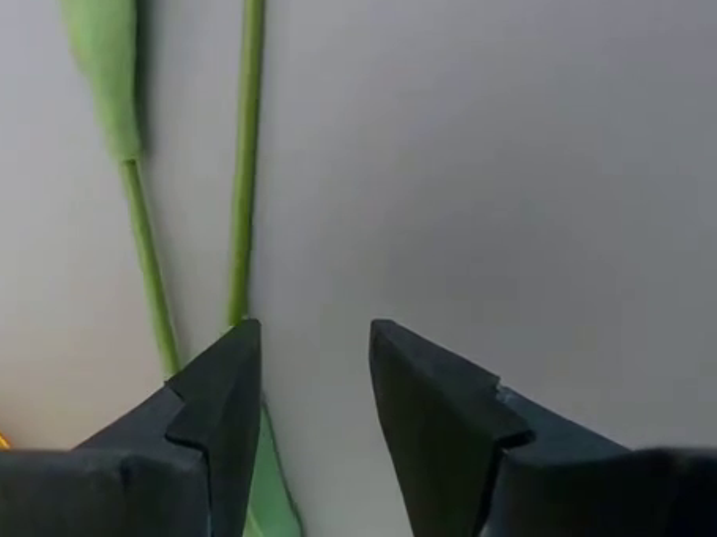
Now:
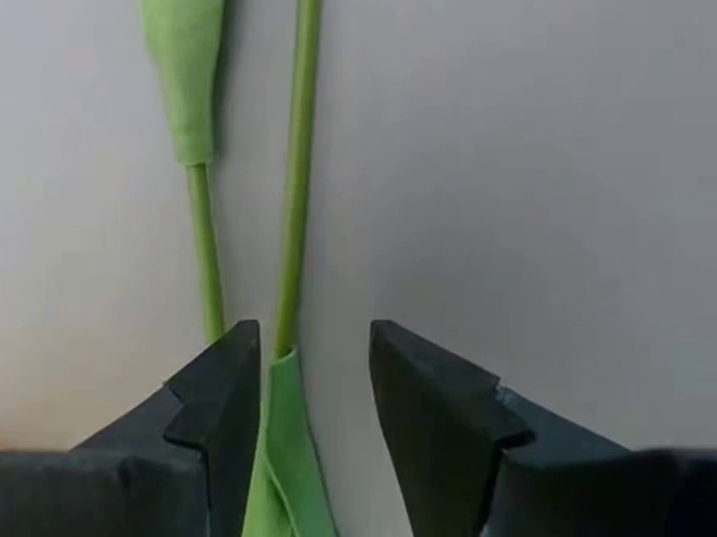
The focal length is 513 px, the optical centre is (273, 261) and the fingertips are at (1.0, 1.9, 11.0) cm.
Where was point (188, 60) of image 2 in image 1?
[111, 68]
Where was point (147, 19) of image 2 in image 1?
[71, 32]
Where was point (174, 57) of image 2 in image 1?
[98, 66]
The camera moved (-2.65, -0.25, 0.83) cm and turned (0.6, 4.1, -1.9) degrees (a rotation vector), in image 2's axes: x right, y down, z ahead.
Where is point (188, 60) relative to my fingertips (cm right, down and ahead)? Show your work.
Match in image 1: (111, 68)
Lens distortion: small
Corrected for the turn = (111, 68) rotated by (-0.6, -4.1, 1.9) degrees = (77, 63)
Shift in x = 77 − 188 = -111 px
Pixels from centre = 77 − 273 = -196 px
Depth = (focal length × move right − pixels from centre × move ahead) ÷ shift = (513 × (-2.65) − (-196) × 0.83) ÷ (-111) = (-1359.45 − (-162.68)) ÷ (-111) = -1196.77 ÷ (-111) = 10.8 cm
Right of the camera = (x − centre x) × depth ÷ focal length = (188 − 273) × 10.8 ÷ 513 = -1.8 cm
Down from the camera = (y − centre y) × depth ÷ focal length = (60 − 261) × 10.8 ÷ 513 = -4.2 cm
From the fingertips = (right, down, depth) − fingertips = (-1.8, -4.2, 10.8) − (1.0, 1.9, 11.0) = (-2.8, -6.1, -0.2) cm
Between the fingers? no
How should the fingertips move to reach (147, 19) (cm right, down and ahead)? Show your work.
Match in image 1: (71, 32)
Lens distortion: small
Corrected for the turn = (71, 32) rotated by (-0.6, -4.1, 1.9) degrees = (36, 24)
Shift in x = 36 − 147 = -111 px
Pixels from centre = 36 − 273 = -237 px
Depth = (focal length × move right − pixels from centre × move ahead) ÷ shift = (513 × (-2.65) − (-237) × 0.83) ÷ (-111) = (-1359.45 − (-196.71)) ÷ (-111) = -1162.74 ÷ (-111) = 10.5 cm
Right of the camera = (x − centre x) × depth ÷ focal length = (147 − 273) × 10.5 ÷ 513 = -2.6 cm
Down from the camera = (y − centre y) × depth ÷ focal length = (19 − 261) × 10.5 ÷ 513 = -5.0 cm
From the fingertips = (right, down, depth) − fingertips = (-2.6, -5.0, 10.5) − (1.0, 1.9, 11.0) = (-3.6, -6.9, -0.5) cm
Between the fingers? no
